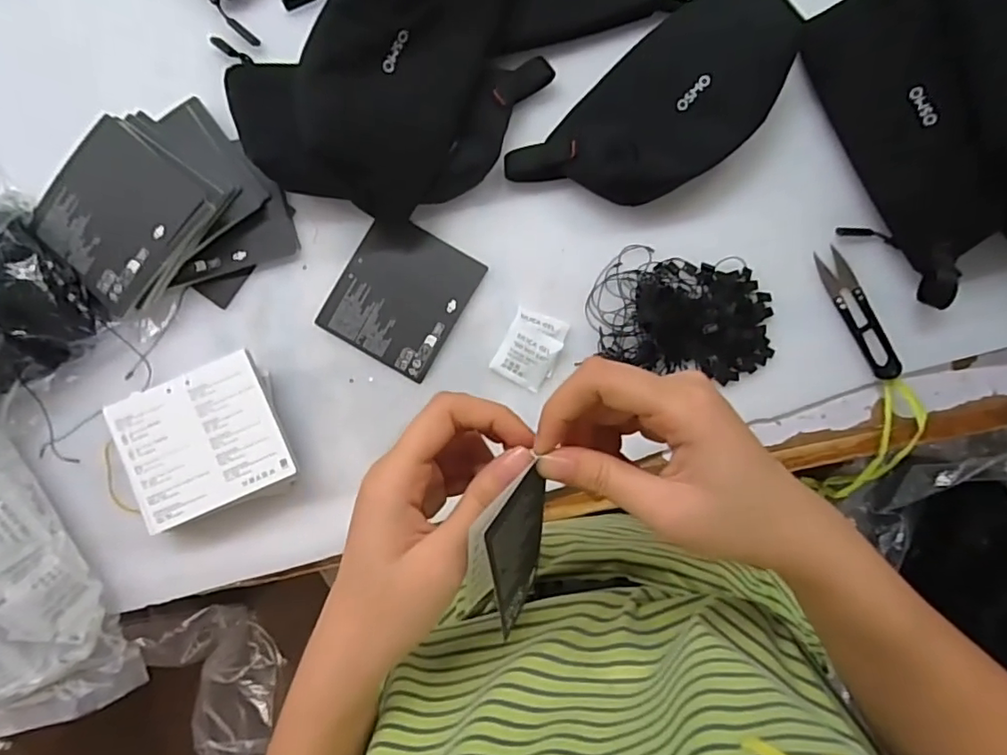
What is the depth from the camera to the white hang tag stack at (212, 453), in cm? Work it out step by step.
Edges: (126, 472), (274, 410)
True size across the line of sight ≈ 11.0 cm
Apparent size = √((274 - 126)² + (472 - 410)²) = 160 px
Focal length ≈ 560 px
Depth = focal length · true size / apparent size = 560 · 11.0 / 160 = 38.5 cm
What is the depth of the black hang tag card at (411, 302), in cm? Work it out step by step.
Edges: (432, 234), (364, 353)
True size across the line of sight ≈ 9.9 cm
Apparent size = √((432 - 364)² + (353 - 234)²) = 137 px
Depth = focal length · true size / apparent size = 560 · 9.9 / 137 = 40.5 cm
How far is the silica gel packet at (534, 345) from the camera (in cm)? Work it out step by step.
Edges: (548, 315), (514, 382)
True size across the line of sight ≈ 5.4 cm
Apparent size = √((548 - 514)² + (382 - 315)²) = 75 px
Depth = focal length · true size / apparent size = 560 · 5.4 / 75 = 40.3 cm
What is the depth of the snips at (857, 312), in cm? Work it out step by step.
Edges: (829, 245), (898, 378)
True size across the line of sight ≈ 10.8 cm
Apparent size = √((898 - 829)² + (378 - 245)²) = 150 px
Depth = focal length · true size / apparent size = 560 · 10.8 / 150 = 40.3 cm
